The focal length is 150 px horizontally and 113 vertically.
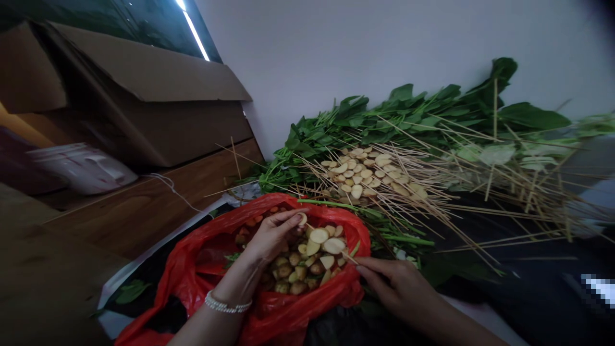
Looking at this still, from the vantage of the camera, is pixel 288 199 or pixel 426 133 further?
pixel 426 133

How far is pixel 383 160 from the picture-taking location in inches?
15.56

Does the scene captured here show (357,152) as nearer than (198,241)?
No

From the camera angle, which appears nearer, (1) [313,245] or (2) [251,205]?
(1) [313,245]

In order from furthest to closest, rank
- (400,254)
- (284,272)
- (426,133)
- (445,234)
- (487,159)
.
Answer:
1. (426,133)
2. (487,159)
3. (445,234)
4. (400,254)
5. (284,272)

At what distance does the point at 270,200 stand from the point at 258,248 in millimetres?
162

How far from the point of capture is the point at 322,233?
0.853 feet

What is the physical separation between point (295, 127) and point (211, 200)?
0.410m

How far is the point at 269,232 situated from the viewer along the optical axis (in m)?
0.260

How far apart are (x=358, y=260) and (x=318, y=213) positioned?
0.430 feet

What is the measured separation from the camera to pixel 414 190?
34.6 cm

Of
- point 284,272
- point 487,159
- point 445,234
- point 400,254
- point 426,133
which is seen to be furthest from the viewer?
point 426,133

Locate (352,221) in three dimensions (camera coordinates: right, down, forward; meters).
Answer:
(0.078, 0.120, 0.296)

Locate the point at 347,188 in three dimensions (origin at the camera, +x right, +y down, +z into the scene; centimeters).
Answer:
(8.5, 4.3, 37.5)

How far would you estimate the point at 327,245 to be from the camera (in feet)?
0.830

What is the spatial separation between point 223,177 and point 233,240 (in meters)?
0.278

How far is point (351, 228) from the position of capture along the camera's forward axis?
12.07 inches

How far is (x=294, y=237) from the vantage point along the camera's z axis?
326 millimetres

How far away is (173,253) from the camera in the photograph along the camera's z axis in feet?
0.900

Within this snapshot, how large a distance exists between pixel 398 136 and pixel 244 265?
0.545m

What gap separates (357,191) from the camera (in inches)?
14.66

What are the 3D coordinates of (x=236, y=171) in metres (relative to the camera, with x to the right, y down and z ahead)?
(-0.278, -0.017, 0.542)

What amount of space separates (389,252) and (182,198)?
0.529 metres
